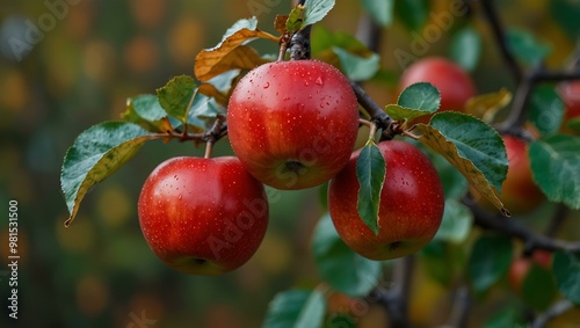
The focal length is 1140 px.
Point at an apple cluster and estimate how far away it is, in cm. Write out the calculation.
Pixel: (284, 155)
Edges: (140, 199), (421, 153)
Span in pixels = √((421 − 140)² + (199 − 153)²) = 285 px
Real span ≈ 16.4 cm
Distance from the camera = focal length × real span / span in pixels = 1140 × 16.4 / 285 = 65.6 cm
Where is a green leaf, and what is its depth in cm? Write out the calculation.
Pixel: (98, 158)
Edges: (64, 195), (132, 123)
Span in pixels = √((132 − 64)² + (195 − 123)²) = 99 px
Real span ≈ 6.0 cm
Distance from the camera = focal length × real span / span in pixels = 1140 × 6.0 / 99 = 69.1 cm
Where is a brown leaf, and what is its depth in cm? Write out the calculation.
Pixel: (459, 164)
Edges: (417, 124), (510, 214)
Span in pixels = √((510 − 417)² + (214 − 124)²) = 129 px
Real span ≈ 7.3 cm
Distance from the camera = focal length × real span / span in pixels = 1140 × 7.3 / 129 = 64.5 cm
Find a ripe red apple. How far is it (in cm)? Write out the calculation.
Pixel: (292, 123)
Edges: (232, 147), (355, 97)
Span in pixels = √((355 − 232)² + (147 − 97)²) = 133 px
Real span ≈ 7.2 cm
Distance from the camera = focal length × real span / span in pixels = 1140 × 7.2 / 133 = 61.7 cm
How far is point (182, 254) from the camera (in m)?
0.676
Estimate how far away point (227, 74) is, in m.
0.719
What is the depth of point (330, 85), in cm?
62.3
